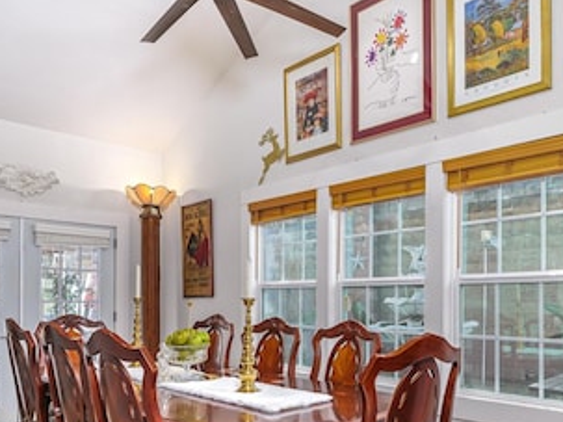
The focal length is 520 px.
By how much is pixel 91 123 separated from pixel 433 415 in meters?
4.63

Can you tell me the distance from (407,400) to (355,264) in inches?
90.9

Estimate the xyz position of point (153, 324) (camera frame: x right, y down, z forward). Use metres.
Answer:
(-1.31, 1.20, 5.42)

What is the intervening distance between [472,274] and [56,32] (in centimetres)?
364

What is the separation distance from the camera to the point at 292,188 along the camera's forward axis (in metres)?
4.22

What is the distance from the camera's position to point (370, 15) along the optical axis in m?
3.89

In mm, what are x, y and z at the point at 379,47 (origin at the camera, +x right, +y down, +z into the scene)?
(696, -1097, 3789)

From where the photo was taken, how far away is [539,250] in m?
2.84

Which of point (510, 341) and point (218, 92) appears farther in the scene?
point (218, 92)

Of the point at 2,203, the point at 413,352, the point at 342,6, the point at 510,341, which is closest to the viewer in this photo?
the point at 413,352

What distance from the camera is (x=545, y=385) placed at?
8.79 ft

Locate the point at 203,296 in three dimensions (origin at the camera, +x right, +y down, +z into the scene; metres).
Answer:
(-0.74, 0.86, 5.09)

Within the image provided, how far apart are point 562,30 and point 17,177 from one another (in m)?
4.53

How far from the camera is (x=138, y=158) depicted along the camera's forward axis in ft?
19.4

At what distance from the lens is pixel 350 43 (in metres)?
4.01

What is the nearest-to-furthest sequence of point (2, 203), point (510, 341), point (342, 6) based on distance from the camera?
point (510, 341) → point (342, 6) → point (2, 203)

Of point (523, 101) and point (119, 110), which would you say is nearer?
point (523, 101)

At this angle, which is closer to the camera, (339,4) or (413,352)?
(413,352)

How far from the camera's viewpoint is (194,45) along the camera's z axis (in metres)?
4.86

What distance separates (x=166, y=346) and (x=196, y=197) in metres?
2.69

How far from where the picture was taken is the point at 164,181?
5942 millimetres

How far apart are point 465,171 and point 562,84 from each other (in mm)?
667

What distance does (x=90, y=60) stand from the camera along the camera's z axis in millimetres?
4753
